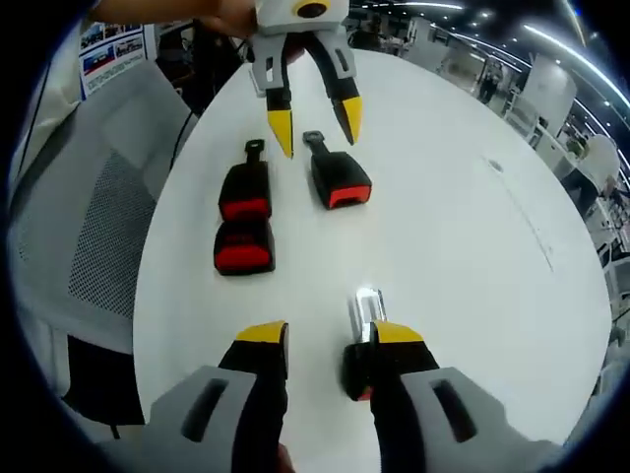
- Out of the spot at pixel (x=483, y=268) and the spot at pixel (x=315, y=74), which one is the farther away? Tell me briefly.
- The spot at pixel (x=315, y=74), by depth.
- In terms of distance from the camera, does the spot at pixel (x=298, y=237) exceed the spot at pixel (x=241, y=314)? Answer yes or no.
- Yes.
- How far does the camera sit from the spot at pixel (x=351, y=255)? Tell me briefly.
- Depth: 19.6cm.
